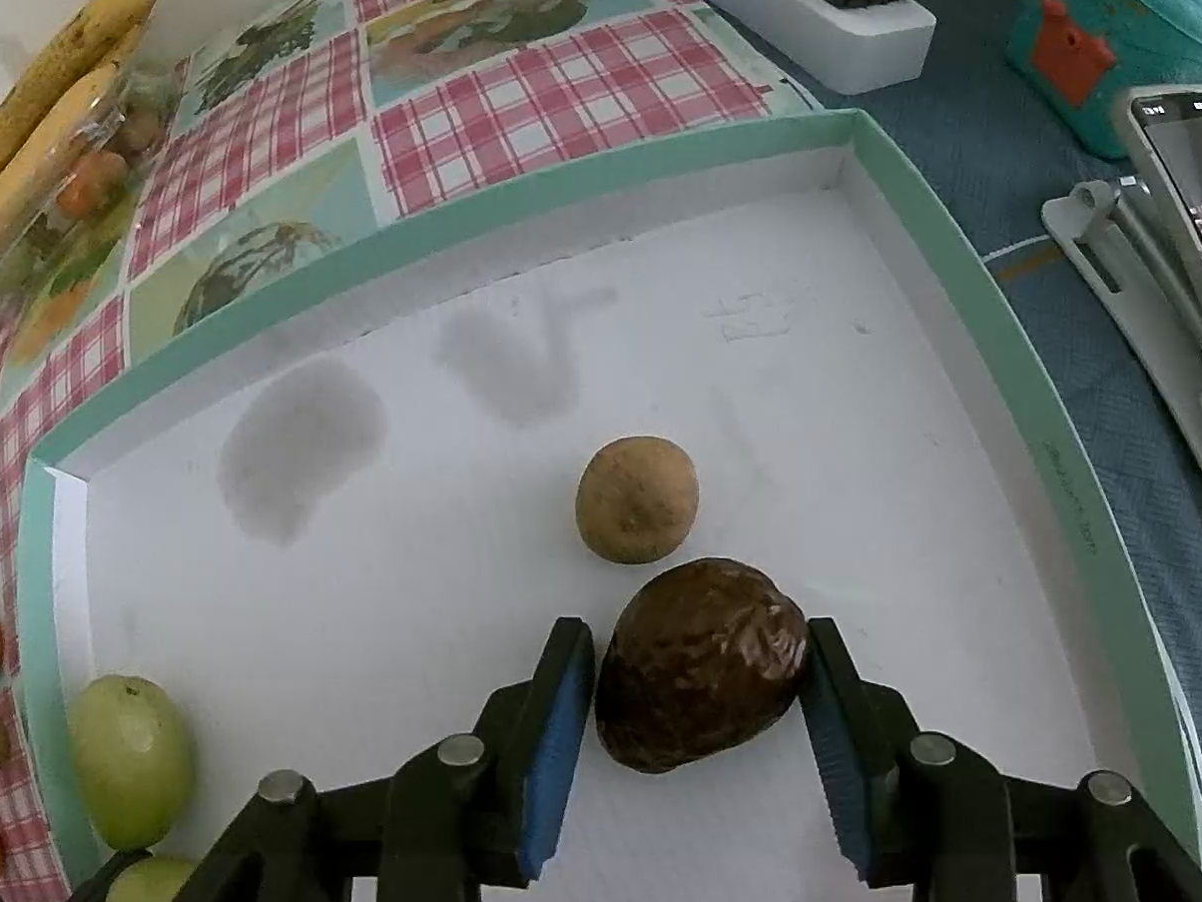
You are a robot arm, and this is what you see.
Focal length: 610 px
For a loop over y counting up from 0 in top-left-origin pixel coordinates, which is reached first, the small round tan fruit at pixel x=640, y=483 or the dark fruit at pixel x=701, y=664?
[A] the small round tan fruit
[B] the dark fruit
[A] the small round tan fruit
If the items were numbered upward starting from the bottom of the picture, which of the dark fruit at pixel x=701, y=664 or the small round tan fruit at pixel x=640, y=483 gets the larger number?
[A] the dark fruit
[B] the small round tan fruit
[B] the small round tan fruit
